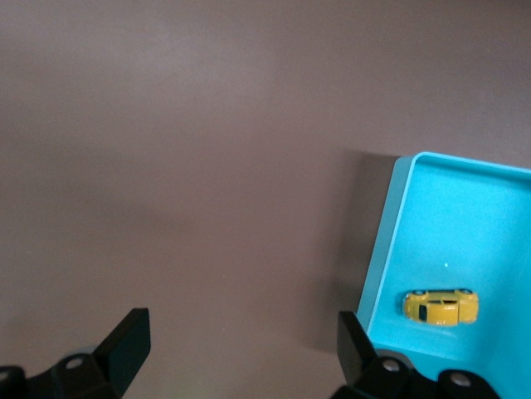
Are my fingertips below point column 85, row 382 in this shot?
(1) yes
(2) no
(2)
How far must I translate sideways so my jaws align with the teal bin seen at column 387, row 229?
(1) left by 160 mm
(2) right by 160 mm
(2)
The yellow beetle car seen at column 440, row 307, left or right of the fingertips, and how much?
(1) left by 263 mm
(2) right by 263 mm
(2)
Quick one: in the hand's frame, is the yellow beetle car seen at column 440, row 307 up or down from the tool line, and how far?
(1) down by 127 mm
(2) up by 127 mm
(1)
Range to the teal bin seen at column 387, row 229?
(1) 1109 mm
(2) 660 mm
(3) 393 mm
(3)
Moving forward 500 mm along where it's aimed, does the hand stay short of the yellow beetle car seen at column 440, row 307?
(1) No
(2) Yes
(1)
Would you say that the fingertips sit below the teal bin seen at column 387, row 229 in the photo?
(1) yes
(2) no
(1)
